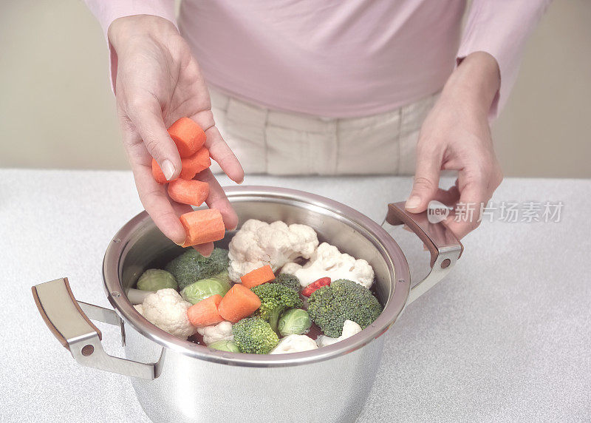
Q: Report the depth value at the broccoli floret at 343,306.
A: 650 mm
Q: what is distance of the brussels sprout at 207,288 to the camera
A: 675 mm
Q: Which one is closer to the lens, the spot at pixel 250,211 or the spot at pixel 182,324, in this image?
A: the spot at pixel 182,324
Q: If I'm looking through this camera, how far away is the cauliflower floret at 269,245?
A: 703 mm
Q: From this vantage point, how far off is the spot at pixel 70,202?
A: 892 mm
